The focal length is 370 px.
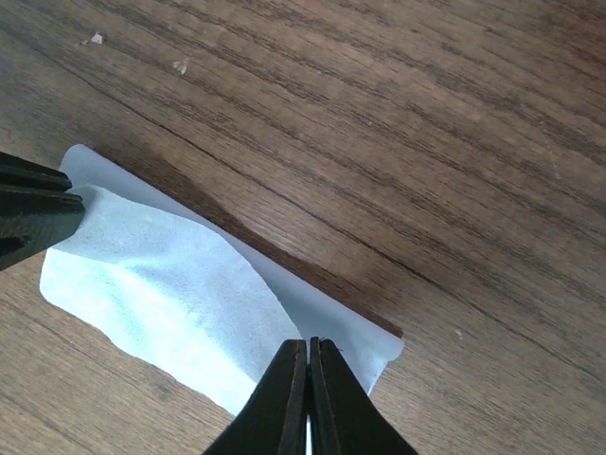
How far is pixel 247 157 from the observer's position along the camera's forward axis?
0.425 feet

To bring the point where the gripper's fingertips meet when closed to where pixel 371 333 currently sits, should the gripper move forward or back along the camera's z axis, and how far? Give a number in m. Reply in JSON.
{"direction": "forward", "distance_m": 0.033}

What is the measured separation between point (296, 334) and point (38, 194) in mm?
86

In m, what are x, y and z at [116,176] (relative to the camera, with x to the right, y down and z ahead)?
(-0.068, -0.019, 0.136)

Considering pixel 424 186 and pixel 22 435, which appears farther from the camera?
pixel 22 435

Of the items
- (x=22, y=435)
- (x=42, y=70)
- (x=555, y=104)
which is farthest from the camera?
(x=22, y=435)

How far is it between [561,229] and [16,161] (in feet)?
0.522

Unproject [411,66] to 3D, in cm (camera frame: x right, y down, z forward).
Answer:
(3.5, -5.1, 11.7)

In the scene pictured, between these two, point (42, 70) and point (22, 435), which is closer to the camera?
point (42, 70)

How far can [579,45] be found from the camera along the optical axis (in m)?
0.109

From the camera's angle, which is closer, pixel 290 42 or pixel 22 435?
pixel 290 42

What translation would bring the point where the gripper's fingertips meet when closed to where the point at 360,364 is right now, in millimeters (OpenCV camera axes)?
(19, 13, 34)

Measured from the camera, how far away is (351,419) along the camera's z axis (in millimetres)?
57

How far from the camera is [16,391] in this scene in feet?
0.522

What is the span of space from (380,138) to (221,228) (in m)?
0.064

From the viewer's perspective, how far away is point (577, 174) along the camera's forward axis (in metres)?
0.114

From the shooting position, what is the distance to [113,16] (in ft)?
0.428

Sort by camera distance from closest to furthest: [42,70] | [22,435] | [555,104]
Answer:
1. [555,104]
2. [42,70]
3. [22,435]

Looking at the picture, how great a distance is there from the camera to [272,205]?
0.428 feet

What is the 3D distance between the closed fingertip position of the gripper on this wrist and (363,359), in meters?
0.041

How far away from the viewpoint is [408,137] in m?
0.120

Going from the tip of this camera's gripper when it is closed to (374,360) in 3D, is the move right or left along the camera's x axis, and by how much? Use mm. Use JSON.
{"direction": "right", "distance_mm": 24}

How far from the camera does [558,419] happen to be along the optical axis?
0.124 meters

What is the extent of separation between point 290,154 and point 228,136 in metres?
0.023

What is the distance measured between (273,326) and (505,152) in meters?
0.095

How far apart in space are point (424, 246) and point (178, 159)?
0.301 feet

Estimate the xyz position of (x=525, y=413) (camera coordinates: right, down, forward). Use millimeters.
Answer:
(77, 64, 126)
